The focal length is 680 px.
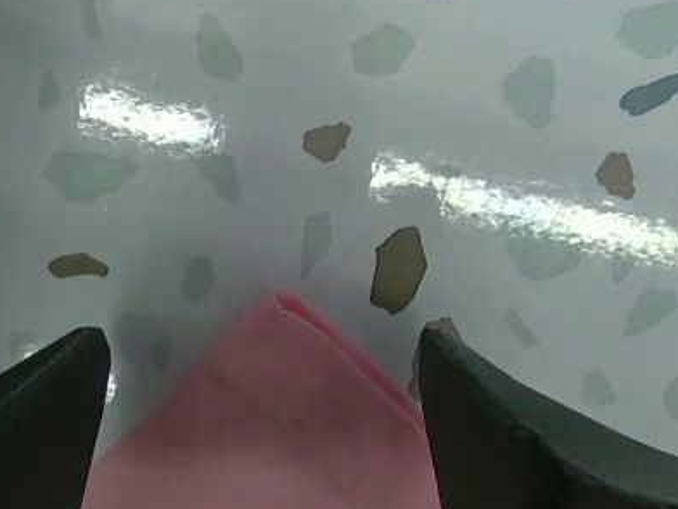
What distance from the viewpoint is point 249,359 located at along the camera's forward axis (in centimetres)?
16.0

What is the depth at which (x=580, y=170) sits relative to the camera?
15.6 cm

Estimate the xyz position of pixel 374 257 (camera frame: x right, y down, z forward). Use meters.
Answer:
(0.008, 0.001, 0.157)

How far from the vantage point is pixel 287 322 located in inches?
6.26

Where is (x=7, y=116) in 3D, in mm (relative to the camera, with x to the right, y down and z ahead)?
(-76, -32, 149)

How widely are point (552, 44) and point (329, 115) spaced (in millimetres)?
52

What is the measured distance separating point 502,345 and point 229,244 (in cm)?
6.8

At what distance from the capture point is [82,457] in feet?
0.42

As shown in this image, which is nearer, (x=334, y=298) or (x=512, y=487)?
(x=512, y=487)

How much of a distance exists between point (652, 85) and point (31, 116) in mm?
141

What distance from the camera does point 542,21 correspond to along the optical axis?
15.0 cm

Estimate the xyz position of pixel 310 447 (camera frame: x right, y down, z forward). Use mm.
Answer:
(-7, 47, 164)

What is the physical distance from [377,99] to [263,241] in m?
0.04

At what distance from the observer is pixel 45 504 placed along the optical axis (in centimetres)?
11.0

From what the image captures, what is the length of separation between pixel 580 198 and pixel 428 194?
35 mm

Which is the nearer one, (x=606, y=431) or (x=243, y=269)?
(x=606, y=431)

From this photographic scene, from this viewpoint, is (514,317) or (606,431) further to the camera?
(514,317)

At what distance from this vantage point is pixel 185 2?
14.6 centimetres

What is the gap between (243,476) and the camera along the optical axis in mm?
165

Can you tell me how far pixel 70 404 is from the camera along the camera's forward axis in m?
0.12

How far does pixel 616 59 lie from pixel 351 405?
10.0 cm
